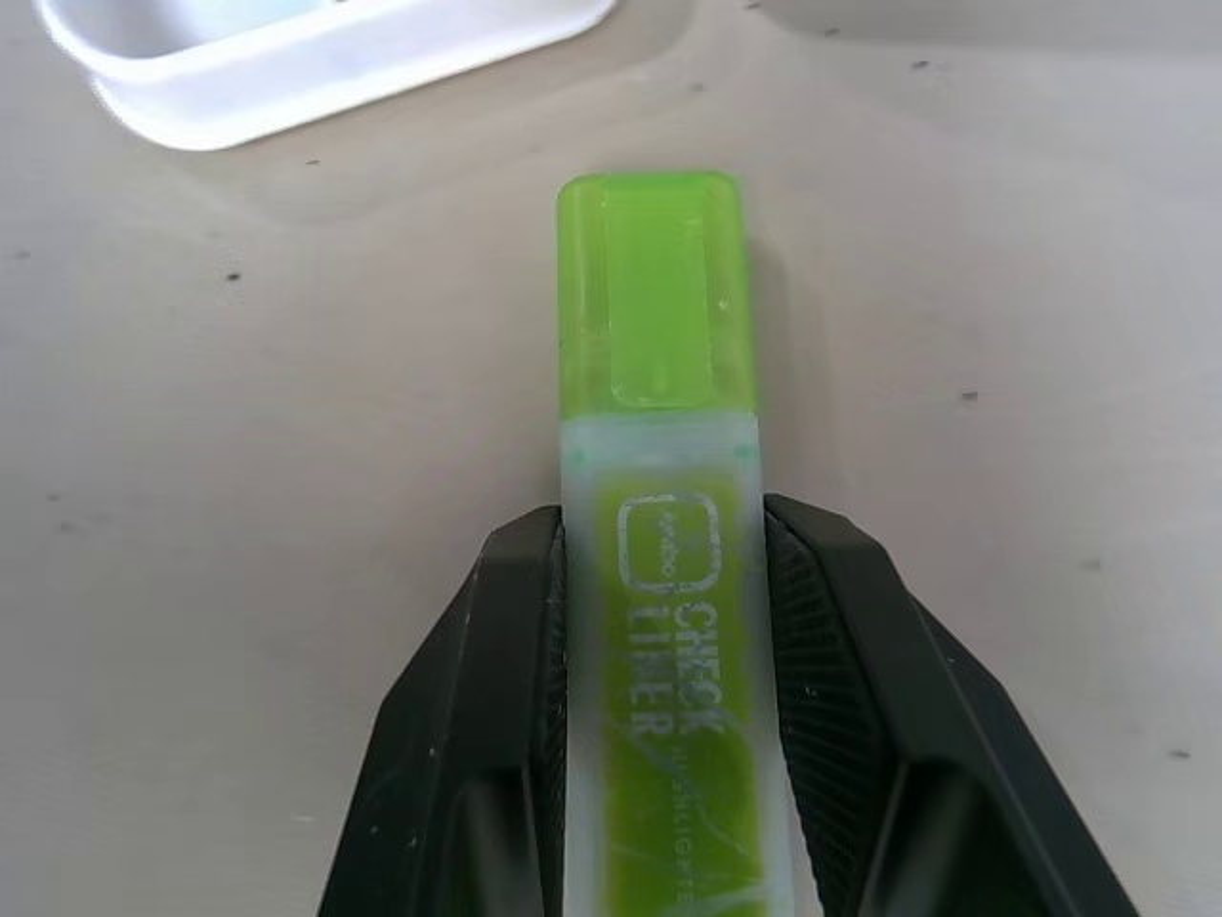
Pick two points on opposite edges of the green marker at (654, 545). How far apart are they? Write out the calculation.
Physical span ~ 2.2 cm
Edge pixels: (568, 546), (763, 544)
Span in the image = sqrt((763 - 568)**2 + (546 - 544)**2) = 195 px
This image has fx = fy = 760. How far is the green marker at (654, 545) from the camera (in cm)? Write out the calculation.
Depth = focal length * physical span / span in the image = 760 * 2.2 / 195 = 8.6 cm
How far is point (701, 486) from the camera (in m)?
0.087
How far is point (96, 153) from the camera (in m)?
0.118
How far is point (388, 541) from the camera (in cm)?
10.4
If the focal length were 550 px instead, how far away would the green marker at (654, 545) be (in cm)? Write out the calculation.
Depth = focal length * physical span / span in the image = 550 * 2.2 / 195 = 6.2 cm
